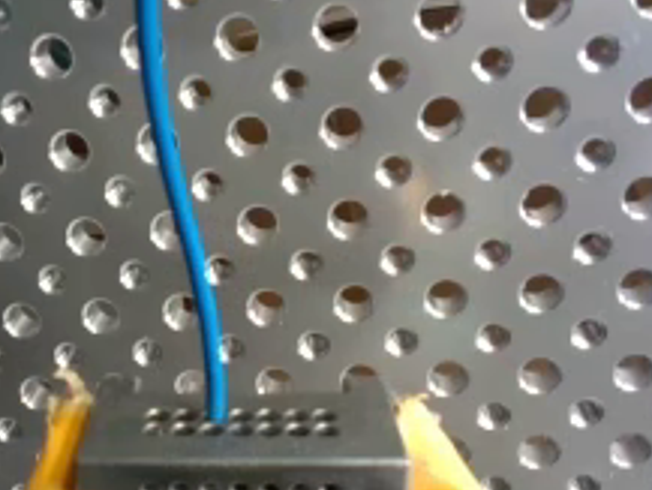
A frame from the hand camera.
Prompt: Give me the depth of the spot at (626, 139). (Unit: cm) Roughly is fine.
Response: 19 centimeters

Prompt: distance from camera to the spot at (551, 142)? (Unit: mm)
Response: 193 millimeters

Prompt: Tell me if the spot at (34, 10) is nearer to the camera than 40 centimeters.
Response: Yes

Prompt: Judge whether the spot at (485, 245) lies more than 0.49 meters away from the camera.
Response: No

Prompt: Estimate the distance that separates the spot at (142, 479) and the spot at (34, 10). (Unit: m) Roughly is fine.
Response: 0.12 meters

